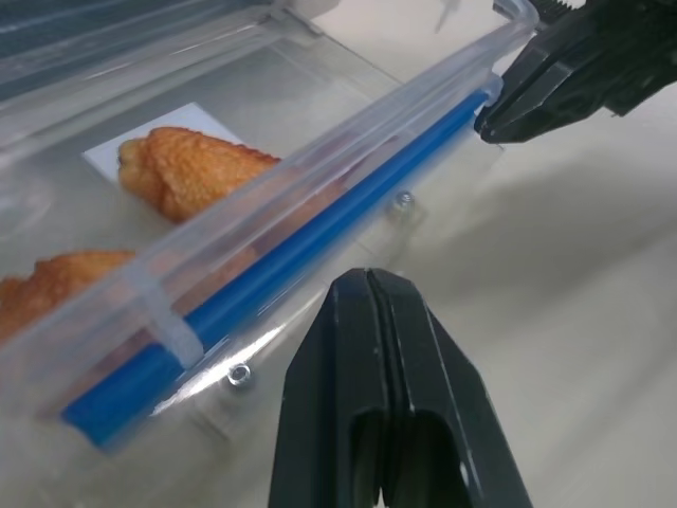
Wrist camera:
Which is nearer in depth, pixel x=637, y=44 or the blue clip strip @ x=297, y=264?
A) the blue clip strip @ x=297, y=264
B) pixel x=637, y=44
A)
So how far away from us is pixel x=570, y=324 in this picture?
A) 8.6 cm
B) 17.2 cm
B)
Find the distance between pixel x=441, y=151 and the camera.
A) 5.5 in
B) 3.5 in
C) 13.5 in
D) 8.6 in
A)
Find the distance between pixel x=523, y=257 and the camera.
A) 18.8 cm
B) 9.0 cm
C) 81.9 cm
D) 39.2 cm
A)
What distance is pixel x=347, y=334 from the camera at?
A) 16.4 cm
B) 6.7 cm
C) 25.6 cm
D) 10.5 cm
B)
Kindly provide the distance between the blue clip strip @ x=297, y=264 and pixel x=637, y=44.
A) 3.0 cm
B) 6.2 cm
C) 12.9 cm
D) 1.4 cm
C)
